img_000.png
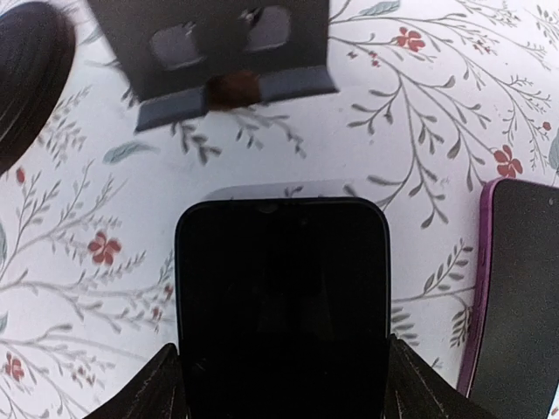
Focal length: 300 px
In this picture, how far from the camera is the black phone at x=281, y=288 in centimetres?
9.3cm.
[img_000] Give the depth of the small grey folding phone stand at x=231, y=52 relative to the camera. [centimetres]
8.3cm.
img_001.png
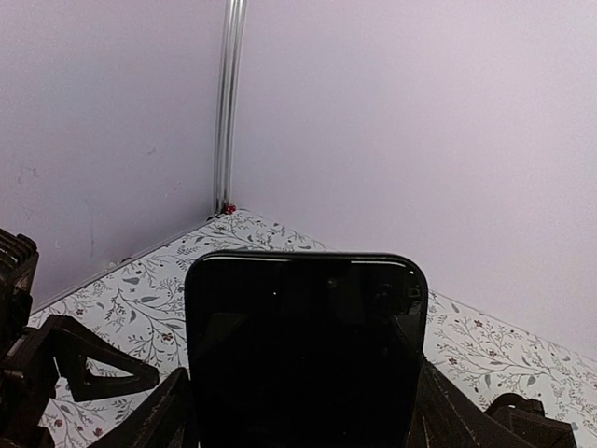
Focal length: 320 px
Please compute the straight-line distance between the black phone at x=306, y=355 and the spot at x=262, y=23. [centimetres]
69.2cm.
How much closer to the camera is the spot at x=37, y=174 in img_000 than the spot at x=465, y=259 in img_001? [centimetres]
43.4cm.
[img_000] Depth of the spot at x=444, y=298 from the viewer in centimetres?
10.2cm.
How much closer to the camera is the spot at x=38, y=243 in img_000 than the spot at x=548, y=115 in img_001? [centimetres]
27.7cm.
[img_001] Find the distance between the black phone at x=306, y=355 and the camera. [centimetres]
8.4cm.
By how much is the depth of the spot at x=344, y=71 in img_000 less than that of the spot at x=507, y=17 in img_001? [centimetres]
24.2cm.
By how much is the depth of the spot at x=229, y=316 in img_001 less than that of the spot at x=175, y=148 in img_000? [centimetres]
2.1cm.
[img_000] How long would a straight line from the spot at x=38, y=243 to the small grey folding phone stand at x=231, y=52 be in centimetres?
11.0cm.
